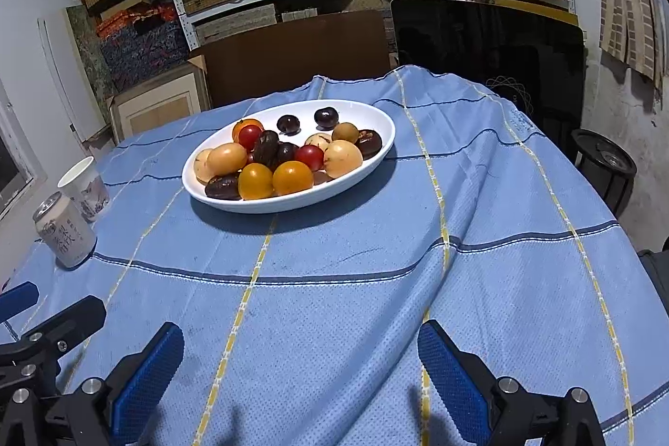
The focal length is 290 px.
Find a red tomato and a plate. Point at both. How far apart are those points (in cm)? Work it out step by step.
Red tomato: pixel (309, 154), depth ≈ 27.3 cm
Plate: pixel (367, 118), depth ≈ 35.4 cm
Gap across the image ≈ 11.0 cm
Depth gap = 35.4 - 27.3 = 8.1 cm
Distance = sqrt(gap across the image^2 + depth gap^2) = sqrt(11.0^2 + 8.1^2) = 13.7 cm
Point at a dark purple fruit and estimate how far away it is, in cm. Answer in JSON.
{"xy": [288, 124], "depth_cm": 38.5}
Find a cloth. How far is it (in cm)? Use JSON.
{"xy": [301, 309], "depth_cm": 20.5}
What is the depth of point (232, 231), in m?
0.282
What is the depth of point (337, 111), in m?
0.394
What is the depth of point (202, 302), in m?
0.226
